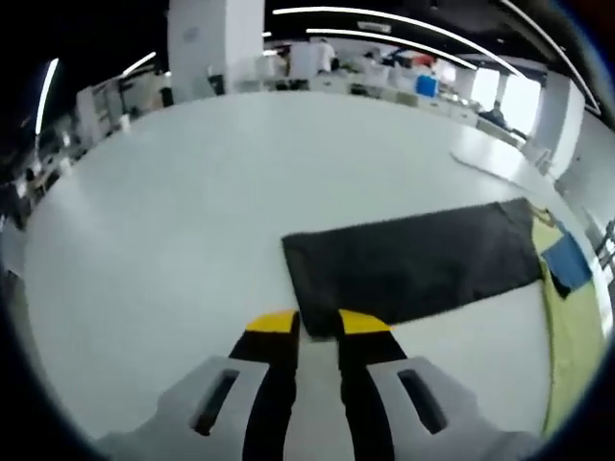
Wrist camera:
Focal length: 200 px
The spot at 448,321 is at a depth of 0.12 metres.
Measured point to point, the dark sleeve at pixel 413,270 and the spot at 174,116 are 0.96 metres apart.
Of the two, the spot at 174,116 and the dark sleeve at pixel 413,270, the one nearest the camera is the dark sleeve at pixel 413,270.
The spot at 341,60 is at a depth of 4.68 metres.
